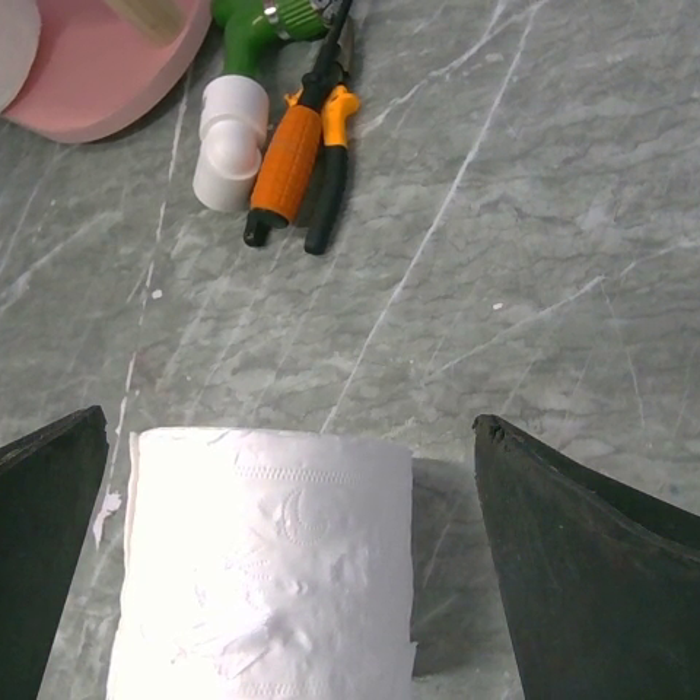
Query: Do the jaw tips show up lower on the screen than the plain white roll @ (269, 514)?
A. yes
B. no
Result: B. no
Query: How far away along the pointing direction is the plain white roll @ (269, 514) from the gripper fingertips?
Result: 1.0 cm
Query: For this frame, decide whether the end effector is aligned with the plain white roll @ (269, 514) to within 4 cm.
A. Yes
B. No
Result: B. No
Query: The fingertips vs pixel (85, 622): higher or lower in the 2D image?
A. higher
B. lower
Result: A. higher
